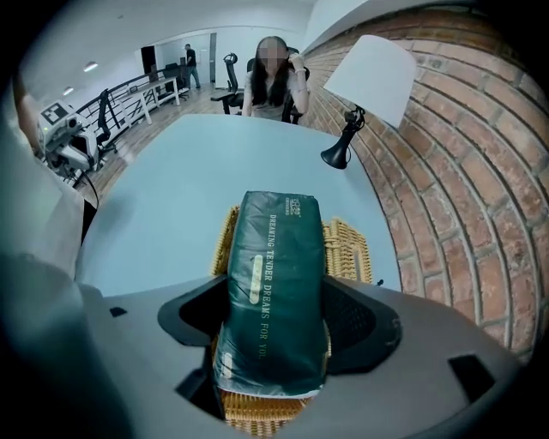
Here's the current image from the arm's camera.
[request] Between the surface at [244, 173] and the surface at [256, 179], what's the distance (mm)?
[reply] 35 millimetres
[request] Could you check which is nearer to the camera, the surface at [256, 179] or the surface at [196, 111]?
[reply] The surface at [256, 179]
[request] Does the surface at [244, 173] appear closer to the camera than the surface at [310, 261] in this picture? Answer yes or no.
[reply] No
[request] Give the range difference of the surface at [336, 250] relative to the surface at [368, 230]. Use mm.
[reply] -141 millimetres
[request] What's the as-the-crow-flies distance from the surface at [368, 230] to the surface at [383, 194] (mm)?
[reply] 146 millimetres
